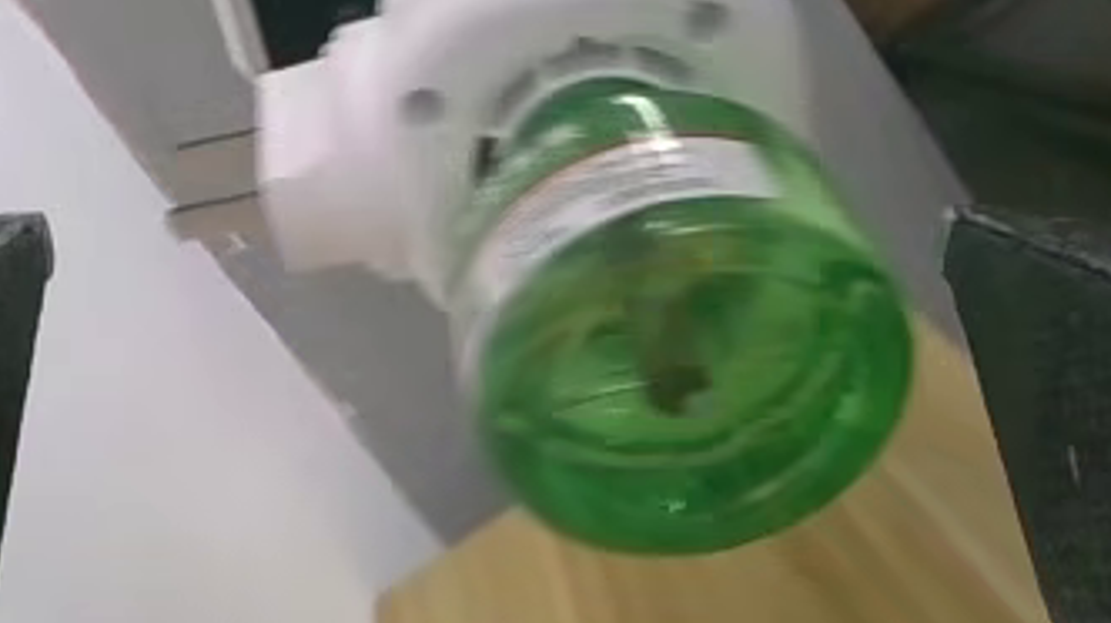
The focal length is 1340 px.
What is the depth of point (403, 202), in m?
0.18
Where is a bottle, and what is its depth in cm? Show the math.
Location: (694, 437)
Edges: (529, 112), (789, 522)
Span in the image = √((789 − 529)² + (522 − 112)²) = 485 px
Real span ≈ 5.5 cm
Distance = focal length × real span ÷ span in the image = 1340 × 5.5 ÷ 485 = 15.2 cm
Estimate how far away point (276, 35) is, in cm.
26.8
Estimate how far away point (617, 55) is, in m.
0.17
